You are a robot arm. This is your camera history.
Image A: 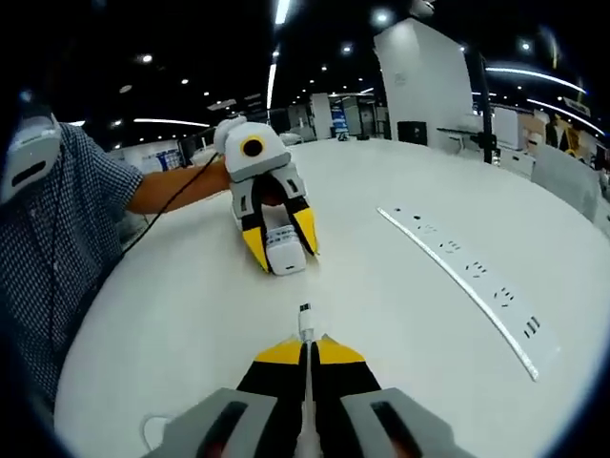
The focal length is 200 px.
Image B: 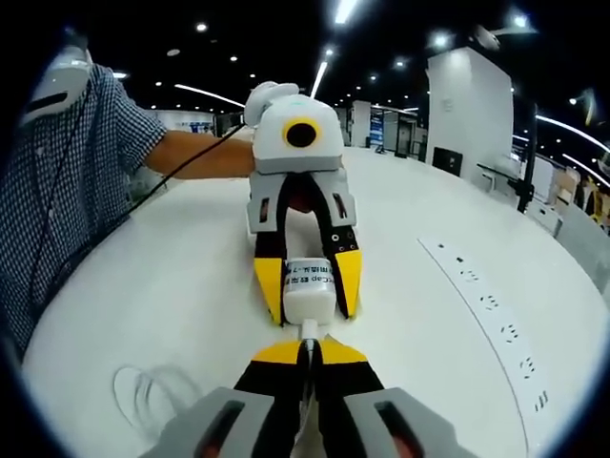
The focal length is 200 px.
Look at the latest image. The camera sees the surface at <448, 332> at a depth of 11.9cm.
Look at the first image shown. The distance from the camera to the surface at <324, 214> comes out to 30.3cm.
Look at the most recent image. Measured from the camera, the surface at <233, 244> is 23.1cm away.
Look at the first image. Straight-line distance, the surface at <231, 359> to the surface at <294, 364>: 7.6cm.
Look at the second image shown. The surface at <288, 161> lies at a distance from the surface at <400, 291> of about 15.1cm.
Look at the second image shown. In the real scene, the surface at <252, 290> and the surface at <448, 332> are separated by 17.0cm, point to point.
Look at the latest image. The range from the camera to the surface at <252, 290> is 16.8cm.
